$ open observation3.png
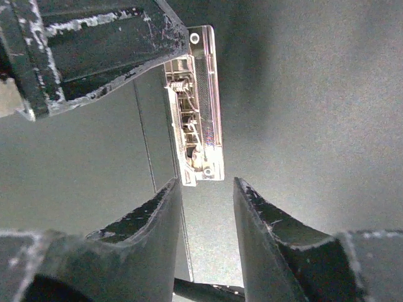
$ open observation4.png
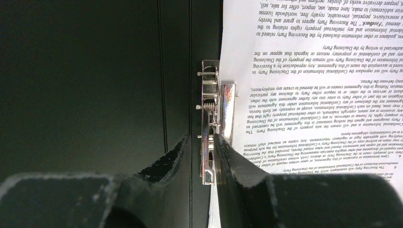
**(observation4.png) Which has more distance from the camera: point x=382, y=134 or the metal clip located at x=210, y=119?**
Point x=382, y=134

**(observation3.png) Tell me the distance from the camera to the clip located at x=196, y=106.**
17.8 centimeters

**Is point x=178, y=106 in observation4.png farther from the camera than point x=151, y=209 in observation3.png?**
Yes

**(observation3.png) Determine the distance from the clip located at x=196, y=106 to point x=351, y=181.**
11.2 centimeters

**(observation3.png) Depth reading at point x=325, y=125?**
16.3 centimeters

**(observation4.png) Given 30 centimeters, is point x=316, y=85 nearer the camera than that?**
Yes

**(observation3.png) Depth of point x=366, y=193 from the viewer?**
17.3 centimeters

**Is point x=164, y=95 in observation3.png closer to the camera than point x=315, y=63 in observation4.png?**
No

